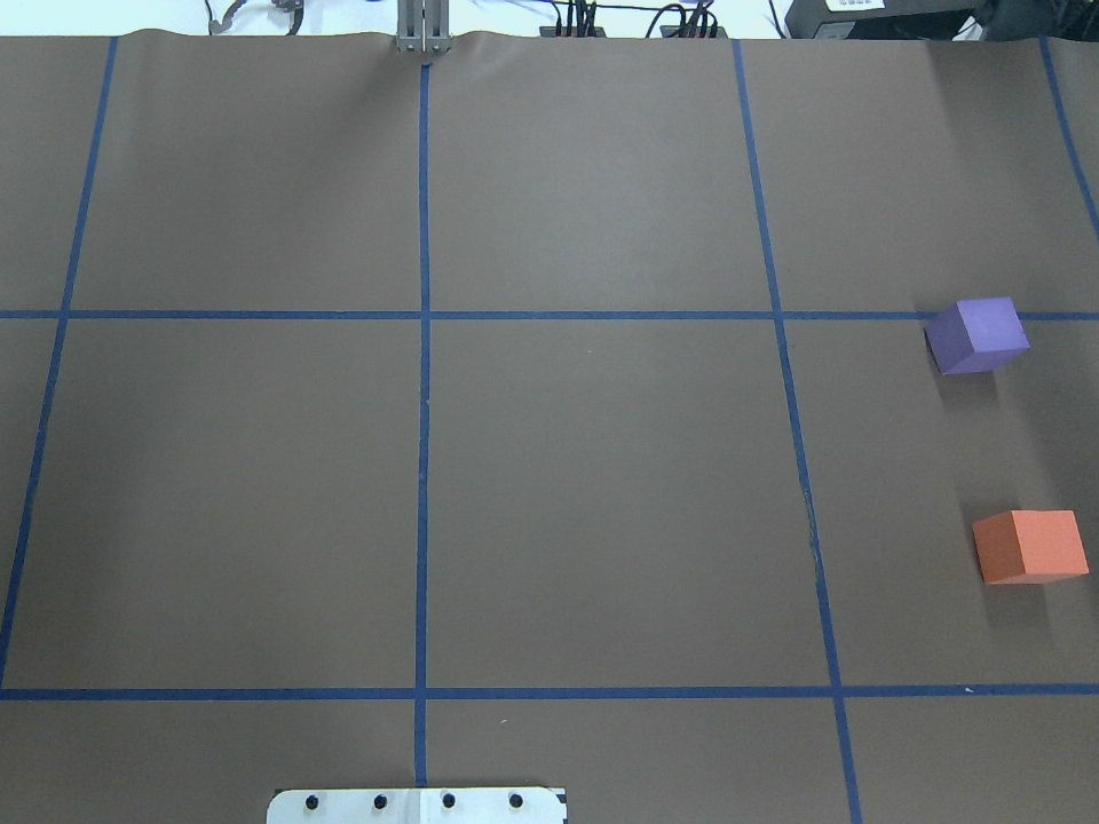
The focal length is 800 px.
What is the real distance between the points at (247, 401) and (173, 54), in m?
0.491
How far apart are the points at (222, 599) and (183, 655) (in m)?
0.062
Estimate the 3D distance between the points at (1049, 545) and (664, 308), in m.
0.429
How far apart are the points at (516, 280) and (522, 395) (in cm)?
14.4
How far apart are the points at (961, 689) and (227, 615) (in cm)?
71.1
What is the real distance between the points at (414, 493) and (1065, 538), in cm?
62.2
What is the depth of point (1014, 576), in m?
0.770
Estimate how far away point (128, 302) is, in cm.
89.8
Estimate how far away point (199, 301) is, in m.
0.903
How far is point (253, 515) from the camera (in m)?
0.820
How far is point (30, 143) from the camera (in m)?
0.977
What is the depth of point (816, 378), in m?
0.881
